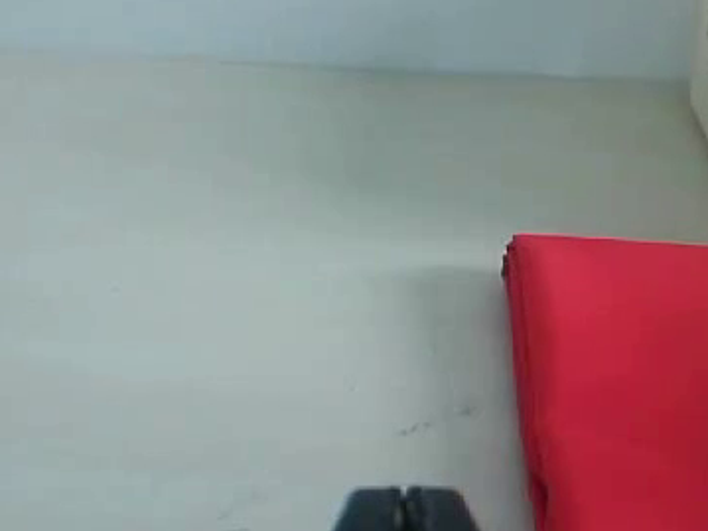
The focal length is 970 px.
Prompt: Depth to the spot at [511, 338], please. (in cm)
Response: 42.7 cm

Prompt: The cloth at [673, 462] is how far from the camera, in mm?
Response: 343 mm

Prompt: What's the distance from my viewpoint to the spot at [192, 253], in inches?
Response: 19.1 in

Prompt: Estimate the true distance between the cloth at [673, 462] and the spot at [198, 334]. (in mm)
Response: 208 mm

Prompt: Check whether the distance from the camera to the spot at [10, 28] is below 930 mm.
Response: Yes

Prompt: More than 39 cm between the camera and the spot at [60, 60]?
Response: Yes

